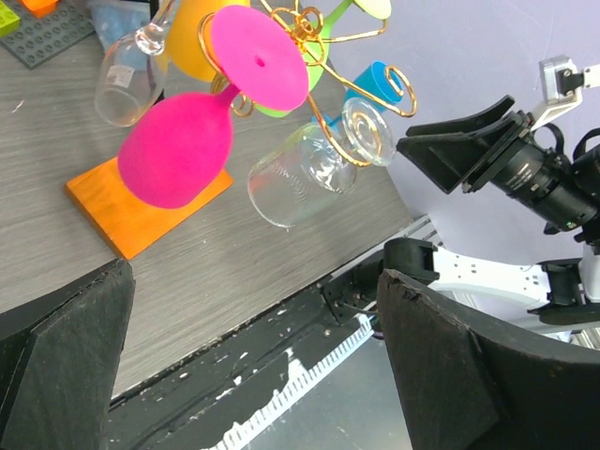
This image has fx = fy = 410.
Prompt: What is the distance between the camera and the point at 32,28? (Unit: centimetres) Leave out the unit.
Response: 51

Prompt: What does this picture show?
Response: A robot's wrist view of colourful and clear goblets on a gold wire rack over a grey wood-look table, with another robot arm reaching in from the right.

Prompt: Is the spot at 283,237 less than 35 cm out from the lens?
Response: No.

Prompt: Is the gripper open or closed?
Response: The gripper at the bottom edge of the view is open, with its two fingers wide apart.

Prompt: The spot at 131,331 — depth? (Unit: centimetres) Leave out the unit.
Response: 47

Prompt: Checking: how far is the spot at 96,190 from my camera right now? (Unit: centimetres) Leave out the unit.
Response: 48

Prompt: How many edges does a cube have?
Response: Twelve edges

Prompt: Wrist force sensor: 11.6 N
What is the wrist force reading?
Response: The wrist force sensor reads 11.6 N.

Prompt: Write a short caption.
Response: Robot arms work around a gold rack of colourful goblets.

